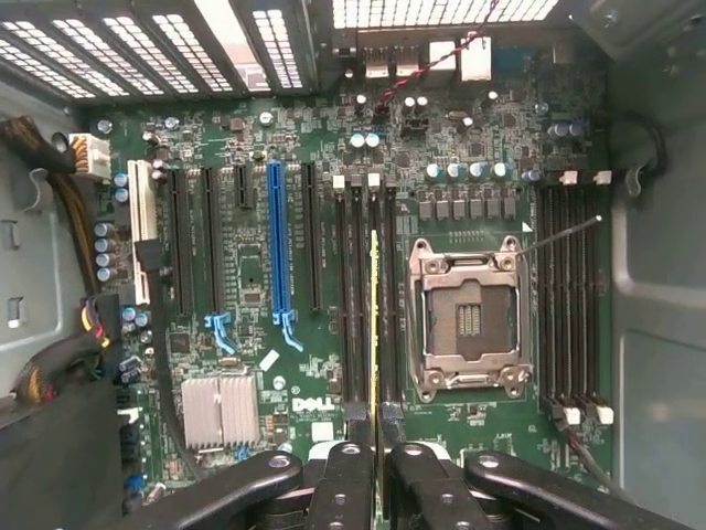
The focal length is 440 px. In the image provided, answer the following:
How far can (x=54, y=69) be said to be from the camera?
0.21 meters

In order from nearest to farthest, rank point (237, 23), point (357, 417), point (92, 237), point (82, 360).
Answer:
1. point (357, 417)
2. point (237, 23)
3. point (82, 360)
4. point (92, 237)

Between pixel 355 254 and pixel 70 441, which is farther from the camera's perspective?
pixel 355 254

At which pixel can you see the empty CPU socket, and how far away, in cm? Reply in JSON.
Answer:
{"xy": [466, 315], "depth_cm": 27.2}

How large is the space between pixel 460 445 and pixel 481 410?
0.03 meters

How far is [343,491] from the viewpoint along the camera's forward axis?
86mm

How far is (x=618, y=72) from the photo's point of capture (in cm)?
25.6

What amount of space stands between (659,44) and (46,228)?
32.6 cm

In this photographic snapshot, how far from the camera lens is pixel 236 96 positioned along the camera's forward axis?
265 millimetres

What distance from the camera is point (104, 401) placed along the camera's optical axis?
241 mm

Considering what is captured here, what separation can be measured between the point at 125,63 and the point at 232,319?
0.497ft

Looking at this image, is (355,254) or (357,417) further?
(355,254)

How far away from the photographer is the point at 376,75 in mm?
252

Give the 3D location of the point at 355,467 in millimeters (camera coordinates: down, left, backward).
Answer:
(45, -1, -98)

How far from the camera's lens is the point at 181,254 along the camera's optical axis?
0.26 metres

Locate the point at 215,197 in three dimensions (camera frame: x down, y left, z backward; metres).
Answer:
(-0.044, 0.082, -0.262)

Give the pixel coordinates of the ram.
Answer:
(375,330)

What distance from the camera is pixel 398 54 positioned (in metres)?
0.25

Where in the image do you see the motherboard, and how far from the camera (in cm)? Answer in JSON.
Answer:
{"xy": [255, 277], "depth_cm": 27.3}

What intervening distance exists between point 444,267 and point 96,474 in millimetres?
225
